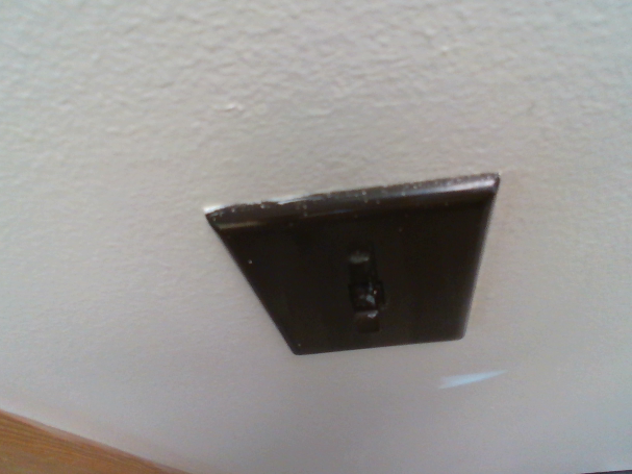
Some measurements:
Estimate the distance between the camera and the spot at (246, 166).
a: 13 centimetres b: 6 centimetres c: 25 centimetres
a

In three-dimensional space, how far apart are the spot at (336, 122) and the spot at (179, 117)? Round it.
3 centimetres.

Need to know how much deeper the spot at (362, 193) is than the spot at (179, 117). Round it.
2 centimetres.

At what distance from the camera does the spot at (272, 208) appear?
a: 14 centimetres b: 20 centimetres c: 42 centimetres d: 29 centimetres
a

what's the real distance the spot at (272, 208) to the spot at (362, 193)
a: 4 centimetres b: 2 centimetres
b

